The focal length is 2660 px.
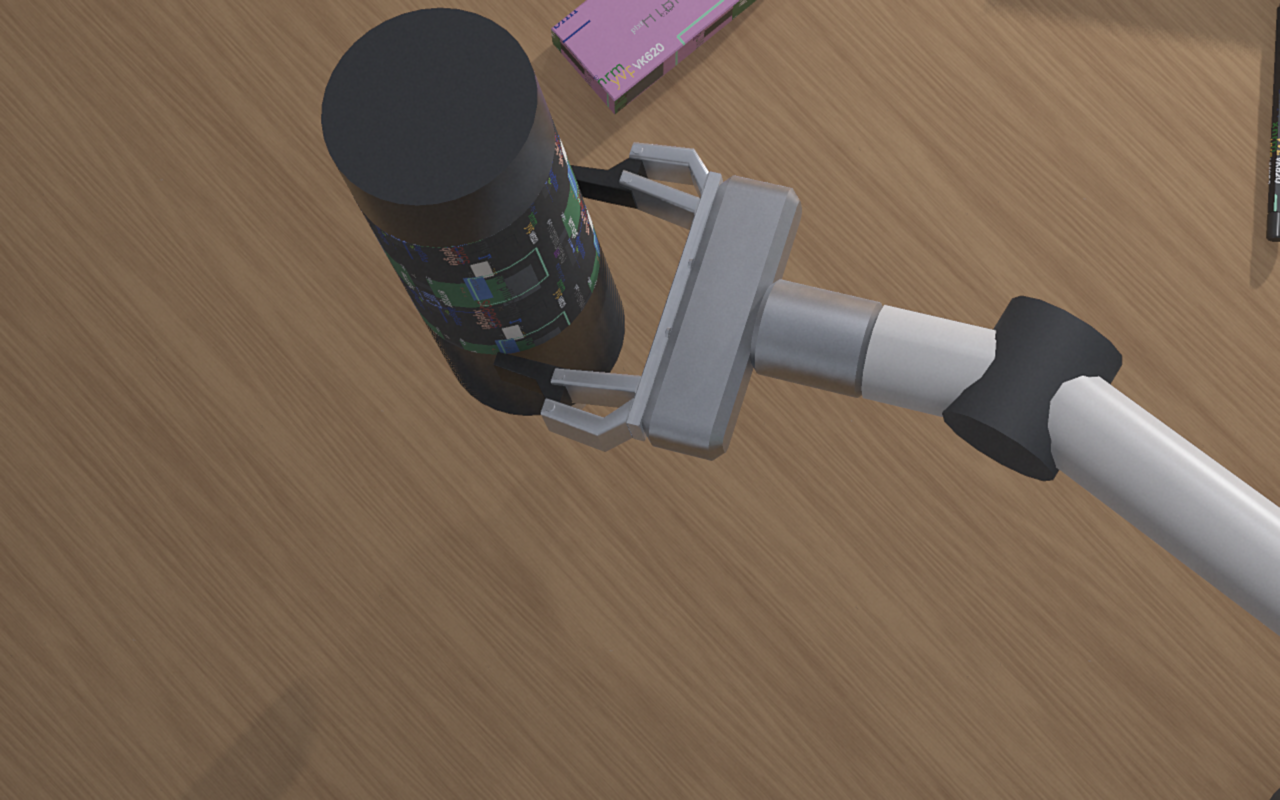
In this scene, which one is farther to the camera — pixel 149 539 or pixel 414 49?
pixel 149 539

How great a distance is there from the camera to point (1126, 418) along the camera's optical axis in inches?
43.41

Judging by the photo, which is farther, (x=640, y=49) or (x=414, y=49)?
(x=640, y=49)

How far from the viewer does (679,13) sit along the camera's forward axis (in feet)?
4.626

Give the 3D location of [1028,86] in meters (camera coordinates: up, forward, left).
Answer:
(0.169, 1.428, -0.209)

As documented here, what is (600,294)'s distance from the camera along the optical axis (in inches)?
47.25

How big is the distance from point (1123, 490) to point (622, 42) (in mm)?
438

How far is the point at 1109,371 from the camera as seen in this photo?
1128 millimetres

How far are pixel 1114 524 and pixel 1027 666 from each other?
0.088m

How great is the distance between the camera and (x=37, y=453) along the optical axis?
4.561ft

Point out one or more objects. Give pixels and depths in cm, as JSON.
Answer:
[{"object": "bottle", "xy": [473, 199], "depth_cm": 104.3}]

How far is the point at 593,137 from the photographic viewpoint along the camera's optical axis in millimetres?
1423

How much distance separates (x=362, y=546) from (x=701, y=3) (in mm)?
338

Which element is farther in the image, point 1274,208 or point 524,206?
point 1274,208

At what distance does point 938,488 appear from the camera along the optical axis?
138.5cm

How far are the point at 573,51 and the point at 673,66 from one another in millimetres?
58

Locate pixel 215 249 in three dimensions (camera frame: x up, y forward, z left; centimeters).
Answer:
(8.0, 141.2, 22.6)

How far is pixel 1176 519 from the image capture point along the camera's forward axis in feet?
3.545
